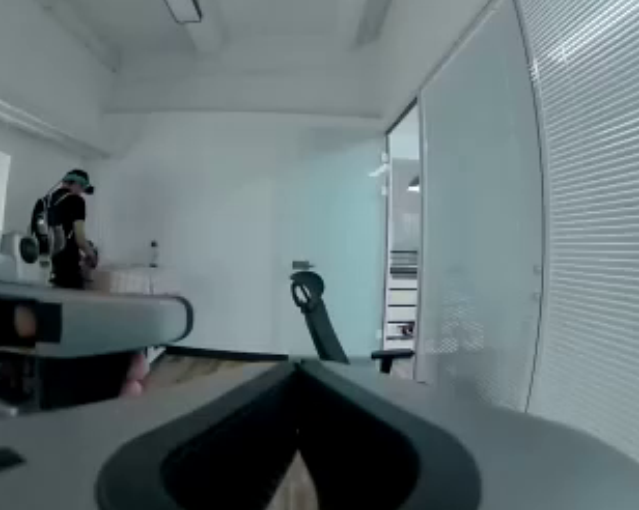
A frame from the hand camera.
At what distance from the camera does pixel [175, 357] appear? roughly 3.1 metres
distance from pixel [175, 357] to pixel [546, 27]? roughly 3.8 metres
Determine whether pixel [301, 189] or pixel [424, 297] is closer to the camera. pixel [424, 297]
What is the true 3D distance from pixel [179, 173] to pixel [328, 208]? roughly 1.6 metres
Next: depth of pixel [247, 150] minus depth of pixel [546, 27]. roughly 2.2 metres
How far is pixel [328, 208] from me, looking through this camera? roughly 3.1 metres
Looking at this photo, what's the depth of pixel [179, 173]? roughly 3.0 metres
